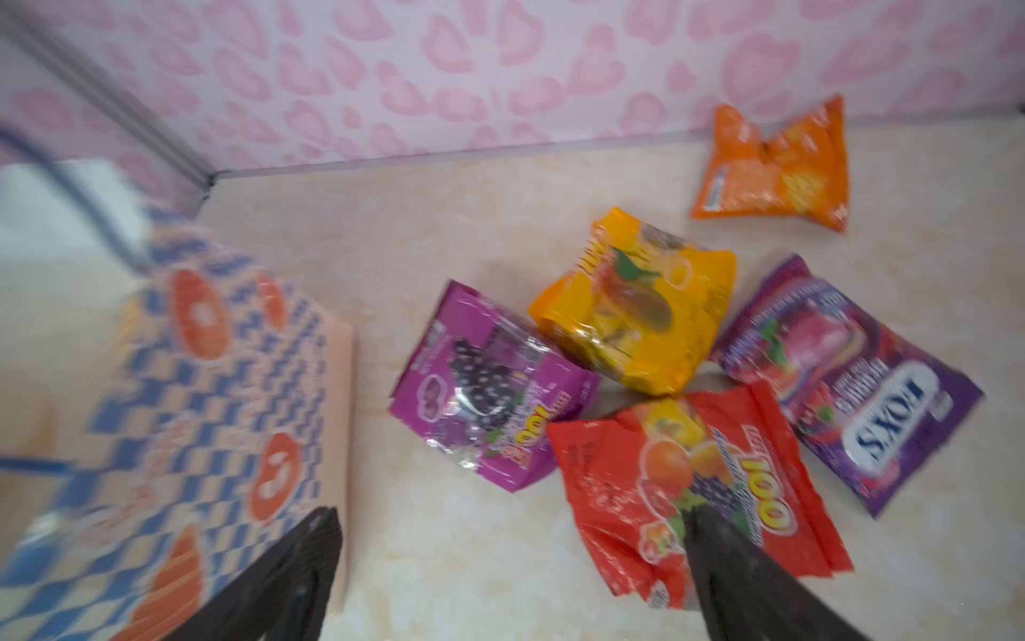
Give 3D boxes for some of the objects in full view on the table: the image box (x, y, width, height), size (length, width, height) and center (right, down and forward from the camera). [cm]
- purple grape candy packet: [711, 255, 272, 262]; [16.5, 13.0, 3.6]; [27.1, 3.9, 30.5] cm
- purple grape candy packet: [390, 280, 210, 211]; [14.8, 12.2, 9.5]; [-1.8, 6.5, 32.8] cm
- yellow mango candy packet: [530, 208, 206, 187]; [14.5, 13.6, 7.9]; [11.7, -1.1, 34.0] cm
- orange candy packet: [692, 96, 157, 136]; [13.0, 12.2, 5.1]; [27.2, -14.9, 38.3] cm

